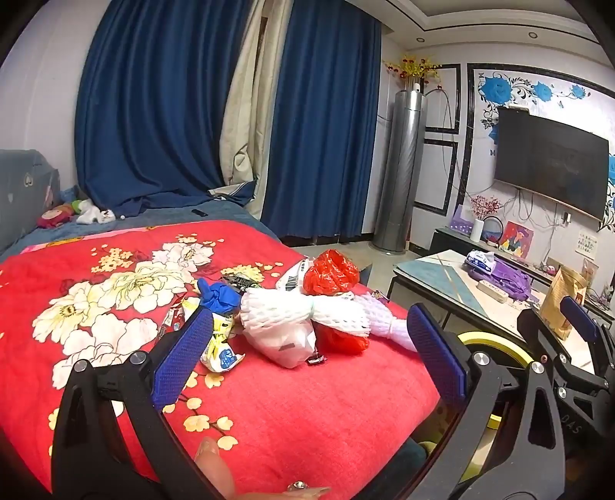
### What is the Euclidean distance between the white plastic bag at column 286, row 346 and the spot at column 374, row 122?
approx. 243.0cm

### Straight-line distance, the blue glove at column 219, row 296 to the red flowered blanket at column 115, row 308?
approx. 16.9cm

### I'm trying to tell which is farther from the camera, the spot at column 453, row 179 or the blue glove at column 219, row 296.
the spot at column 453, row 179

### Measure the spot at column 169, row 131 to the spot at column 242, row 277, straight line.
approx. 152.0cm

### Can you tell me which is farther away, the white plastic bag at column 286, row 346 or the spot at column 273, row 72?
the spot at column 273, row 72

### What's the range from the camera to the red flowered blanket at column 115, row 308?
approx. 25.2cm

